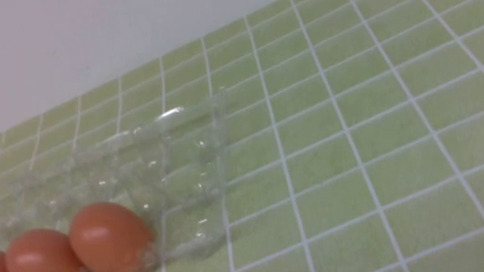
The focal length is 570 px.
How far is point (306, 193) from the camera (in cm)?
36.2
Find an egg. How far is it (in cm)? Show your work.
Pixel: (112, 240)
Endpoints: (70, 240), (153, 240)
Apparent size = 153 - 70 = 83 px
True size ≈ 4.9 cm
Depth = focal length × true size / apparent size = 570 × 4.9 / 83 = 33.7 cm
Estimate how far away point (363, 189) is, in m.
0.344
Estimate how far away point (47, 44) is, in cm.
55.8
